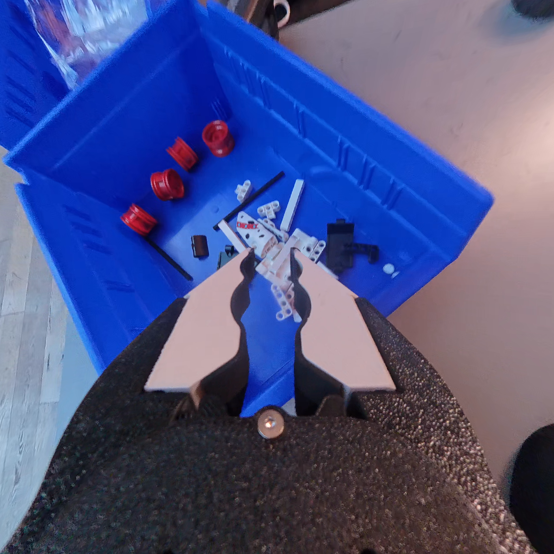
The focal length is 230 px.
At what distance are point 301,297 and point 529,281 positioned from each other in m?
0.201

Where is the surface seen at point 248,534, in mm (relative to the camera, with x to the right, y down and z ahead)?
(-5, 42, 38)

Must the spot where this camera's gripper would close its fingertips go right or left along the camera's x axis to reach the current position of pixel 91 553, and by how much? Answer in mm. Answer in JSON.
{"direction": "left", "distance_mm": 29}

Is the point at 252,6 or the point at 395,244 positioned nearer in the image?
the point at 395,244

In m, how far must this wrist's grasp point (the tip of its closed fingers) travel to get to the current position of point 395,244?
0.103

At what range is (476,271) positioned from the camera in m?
0.191

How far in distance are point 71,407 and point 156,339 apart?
282mm

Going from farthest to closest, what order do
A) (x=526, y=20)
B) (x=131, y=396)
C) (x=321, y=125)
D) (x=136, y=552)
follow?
(x=526, y=20) > (x=321, y=125) > (x=131, y=396) > (x=136, y=552)

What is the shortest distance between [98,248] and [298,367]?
21.6 cm

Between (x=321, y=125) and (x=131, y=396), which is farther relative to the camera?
(x=321, y=125)

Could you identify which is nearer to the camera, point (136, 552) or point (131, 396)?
point (136, 552)

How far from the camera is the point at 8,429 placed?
108.9 cm

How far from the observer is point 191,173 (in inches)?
10.96

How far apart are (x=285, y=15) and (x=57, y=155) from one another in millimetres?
315

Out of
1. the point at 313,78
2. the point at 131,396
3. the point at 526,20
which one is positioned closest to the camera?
the point at 131,396

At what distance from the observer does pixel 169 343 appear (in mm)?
76

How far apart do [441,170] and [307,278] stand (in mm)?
86

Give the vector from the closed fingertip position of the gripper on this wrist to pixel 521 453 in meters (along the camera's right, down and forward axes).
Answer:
(0.166, 0.134, 0.006)

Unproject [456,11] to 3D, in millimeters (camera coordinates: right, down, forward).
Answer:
(187, -277, 242)

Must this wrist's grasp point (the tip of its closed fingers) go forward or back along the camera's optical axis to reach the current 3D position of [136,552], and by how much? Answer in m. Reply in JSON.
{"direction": "back", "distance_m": 0.116}

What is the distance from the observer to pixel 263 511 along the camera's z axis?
0.040 meters

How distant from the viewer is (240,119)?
27.0 centimetres

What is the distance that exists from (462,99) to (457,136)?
0.040m

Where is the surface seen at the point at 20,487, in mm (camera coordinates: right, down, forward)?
(-1107, 911, 1005)

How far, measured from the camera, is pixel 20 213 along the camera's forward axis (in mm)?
1405

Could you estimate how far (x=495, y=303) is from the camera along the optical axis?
18.4cm

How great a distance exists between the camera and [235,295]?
0.098 meters
